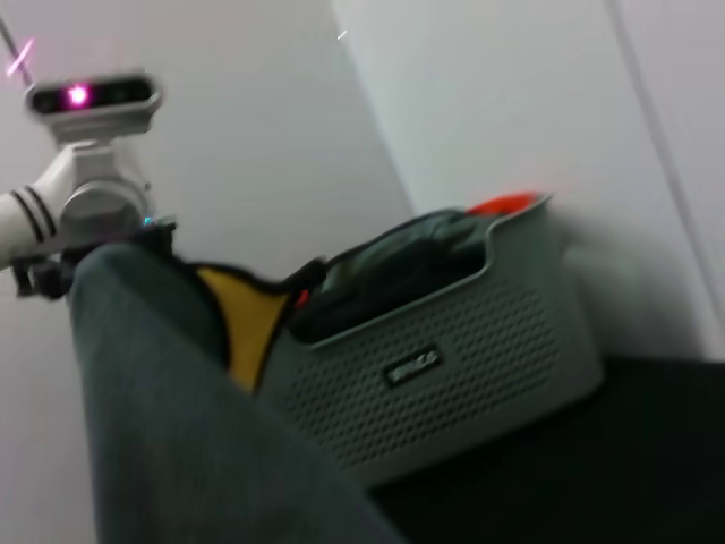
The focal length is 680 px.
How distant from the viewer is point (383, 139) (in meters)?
0.973

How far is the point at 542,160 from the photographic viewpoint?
77.8 centimetres

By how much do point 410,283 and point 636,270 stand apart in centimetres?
28.4

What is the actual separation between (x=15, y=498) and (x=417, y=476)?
48.4cm

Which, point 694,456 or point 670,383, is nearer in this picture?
point 694,456

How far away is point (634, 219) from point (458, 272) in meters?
0.225

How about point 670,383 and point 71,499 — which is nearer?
point 670,383

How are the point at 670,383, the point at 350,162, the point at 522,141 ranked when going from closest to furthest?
the point at 670,383, the point at 522,141, the point at 350,162

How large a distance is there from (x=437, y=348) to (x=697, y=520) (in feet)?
0.870

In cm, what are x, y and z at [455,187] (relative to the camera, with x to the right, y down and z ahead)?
(11.3, -11.5, 90.6)

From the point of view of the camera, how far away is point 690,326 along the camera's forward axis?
73.7 centimetres

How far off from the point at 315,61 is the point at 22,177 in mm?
398

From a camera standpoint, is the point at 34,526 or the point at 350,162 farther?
the point at 350,162

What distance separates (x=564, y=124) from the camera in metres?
0.736

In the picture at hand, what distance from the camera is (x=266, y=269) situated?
90.7 centimetres

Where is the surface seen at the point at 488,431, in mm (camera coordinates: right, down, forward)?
(114, 151, 662)

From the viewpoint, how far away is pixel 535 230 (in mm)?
642

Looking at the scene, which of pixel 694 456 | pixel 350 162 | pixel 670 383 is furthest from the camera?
pixel 350 162

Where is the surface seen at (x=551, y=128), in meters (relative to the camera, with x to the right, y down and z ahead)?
(0.197, -0.159, 0.750)

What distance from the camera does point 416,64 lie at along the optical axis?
2.841 ft

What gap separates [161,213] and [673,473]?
641 mm

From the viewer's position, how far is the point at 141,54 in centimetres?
85.9

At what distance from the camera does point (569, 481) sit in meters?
0.542
